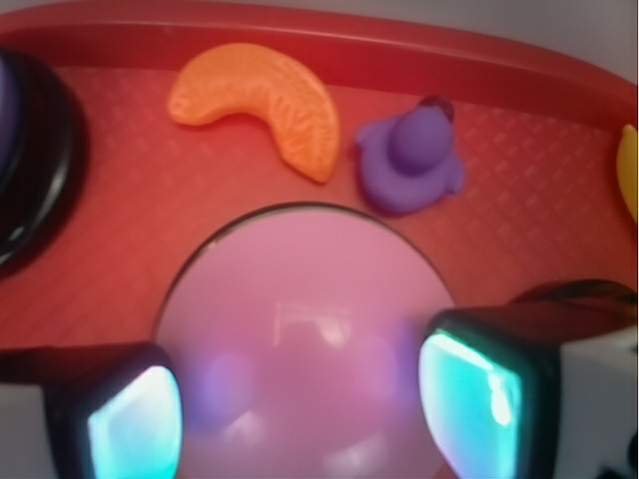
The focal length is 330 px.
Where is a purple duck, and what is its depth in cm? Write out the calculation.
Position in the image: (409, 161)
Opposite edges: (401, 114), (418, 209)
Apparent size = √((418 − 401)² + (209 − 114)²) = 97 px
Physical size ≈ 2.8 cm
Distance from the camera = focal length × physical size ÷ apparent size = 330 × 2.8 ÷ 97 = 9.5 cm
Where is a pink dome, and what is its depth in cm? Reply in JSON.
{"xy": [311, 300], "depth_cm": 7.5}
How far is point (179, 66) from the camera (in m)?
0.115
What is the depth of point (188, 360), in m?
0.073
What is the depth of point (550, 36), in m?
0.103
